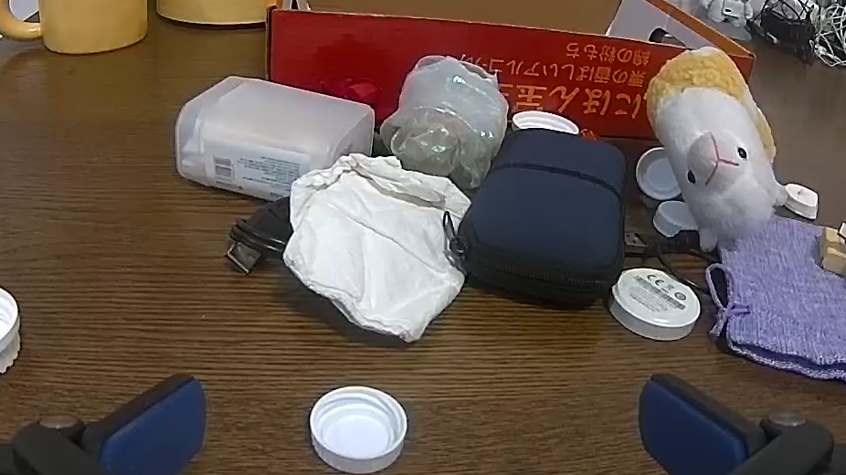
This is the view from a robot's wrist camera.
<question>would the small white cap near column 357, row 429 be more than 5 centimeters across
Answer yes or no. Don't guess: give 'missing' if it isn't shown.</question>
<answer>No.</answer>
